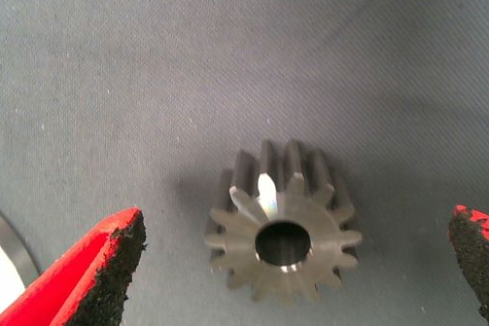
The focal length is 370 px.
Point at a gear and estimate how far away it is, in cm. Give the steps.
Location: (279, 235)
Edges: (280, 159), (285, 302)
Size in pixels = sqrt((285 - 280)^2 + (302 - 159)^2) = 143 px
True size: about 4.3 cm
Depth = focal length * true size / size in pixels = 370 * 4.3 / 143 = 11.1 cm
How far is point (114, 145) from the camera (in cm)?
11.9
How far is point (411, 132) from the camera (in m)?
0.118
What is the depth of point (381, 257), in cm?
13.1
